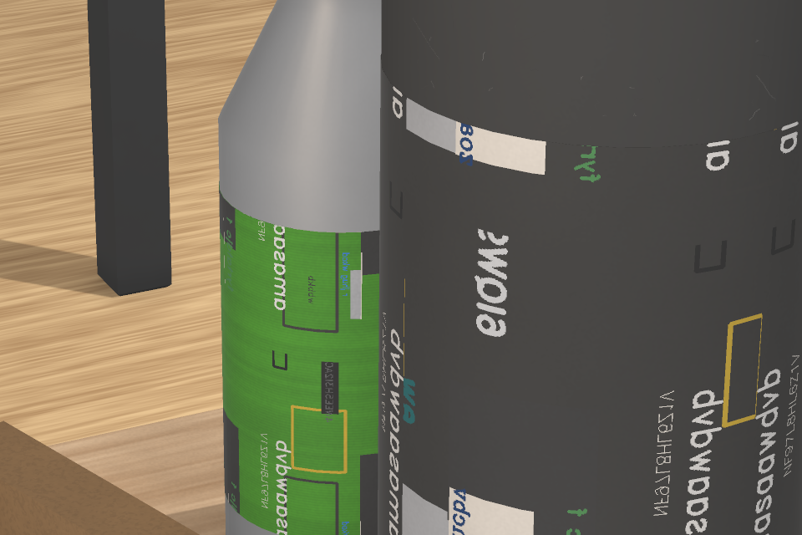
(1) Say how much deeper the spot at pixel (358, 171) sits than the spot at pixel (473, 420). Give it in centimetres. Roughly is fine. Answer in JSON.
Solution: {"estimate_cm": 8}
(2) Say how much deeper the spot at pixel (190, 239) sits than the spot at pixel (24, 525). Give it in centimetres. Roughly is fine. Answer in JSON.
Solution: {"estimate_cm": 256}
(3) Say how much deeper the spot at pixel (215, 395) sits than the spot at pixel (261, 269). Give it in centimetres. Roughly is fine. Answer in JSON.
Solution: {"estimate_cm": 206}
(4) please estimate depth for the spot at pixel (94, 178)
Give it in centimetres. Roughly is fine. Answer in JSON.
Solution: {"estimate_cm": 289}
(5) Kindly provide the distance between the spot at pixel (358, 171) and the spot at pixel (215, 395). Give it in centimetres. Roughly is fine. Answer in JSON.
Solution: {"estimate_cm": 209}
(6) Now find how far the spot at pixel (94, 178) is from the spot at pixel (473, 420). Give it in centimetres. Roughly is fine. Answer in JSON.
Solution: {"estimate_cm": 237}
